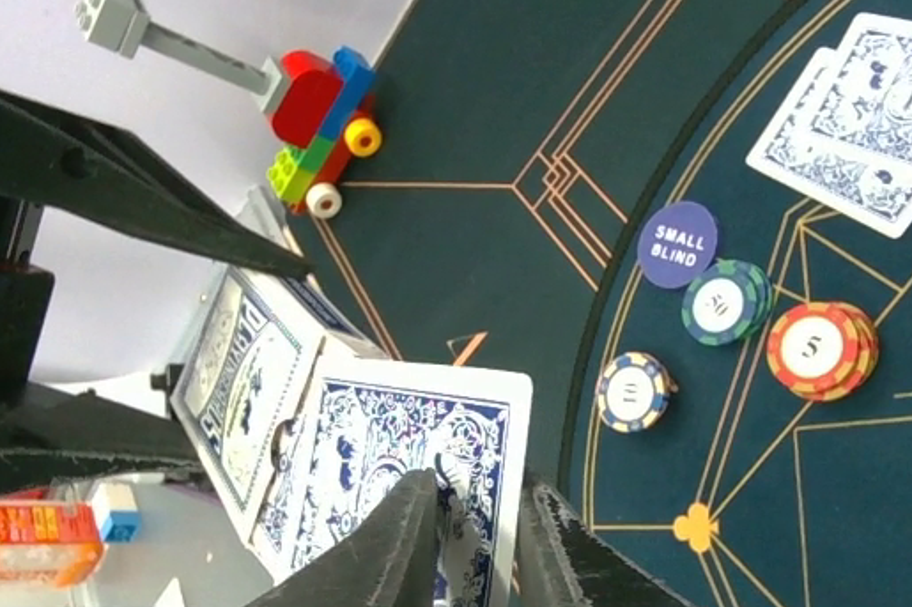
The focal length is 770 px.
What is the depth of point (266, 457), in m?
0.210
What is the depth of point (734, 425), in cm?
38.1
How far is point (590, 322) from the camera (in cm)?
45.0
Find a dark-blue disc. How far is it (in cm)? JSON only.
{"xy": [680, 243], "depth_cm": 40.9}
